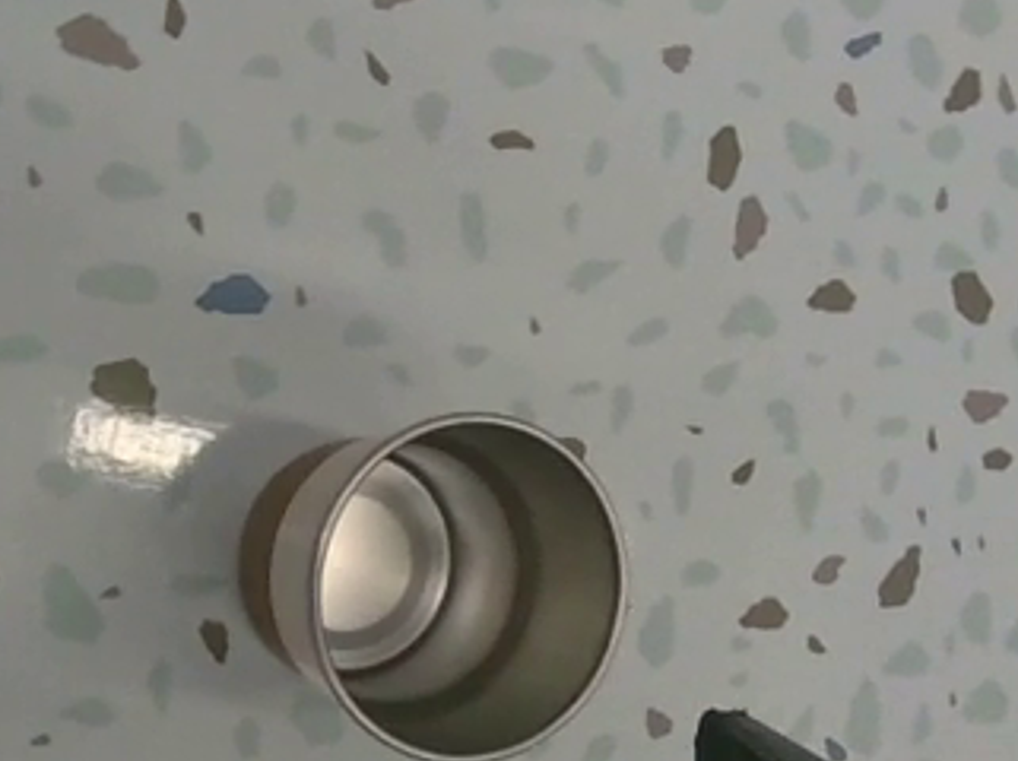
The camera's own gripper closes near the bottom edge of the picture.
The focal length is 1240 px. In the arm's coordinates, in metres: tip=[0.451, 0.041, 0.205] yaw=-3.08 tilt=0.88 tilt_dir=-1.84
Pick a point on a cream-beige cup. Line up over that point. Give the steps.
Cream-beige cup: at (432, 565)
Spot straight below the gripper: (97, 600)
Error right in the image ≈ 0.095 m
Error up in the image ≈ 0.007 m
Image right, in the arm's axes = (cos(yaw), sin(yaw)) = (cos(-3.08), sin(-3.08)) = (-0.998, -0.062)
Image up, in the arm's axes = (-sin(yaw), cos(yaw)) = (0.062, -0.998)
Move = error right × image right + error up × image up = 0.095 × (-0.998, -0.062) + 0.007 × (0.062, -0.998) = (-0.094, -0.013) m
Target = tip + move = (0.451, 0.041) + (-0.094, -0.013) = (0.357, 0.028) m
Length of the move = √((-0.094)² + (-0.013)²) = 0.095 m
Lined up already (within 0.02 m)? 0.095 ≥ 0.02, so no
